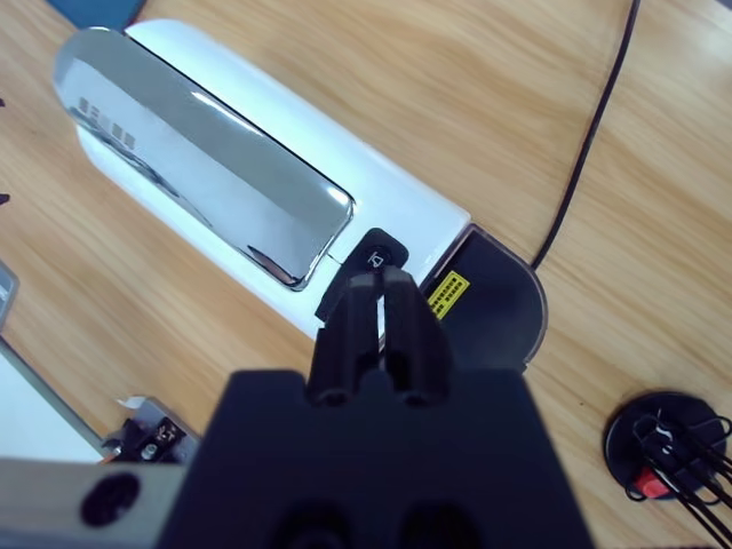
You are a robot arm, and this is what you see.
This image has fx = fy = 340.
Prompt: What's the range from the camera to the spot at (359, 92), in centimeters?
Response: ~35.1 cm

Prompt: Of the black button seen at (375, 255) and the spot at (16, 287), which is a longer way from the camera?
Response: the spot at (16, 287)

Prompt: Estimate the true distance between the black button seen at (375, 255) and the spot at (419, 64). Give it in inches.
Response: ~11.5 in

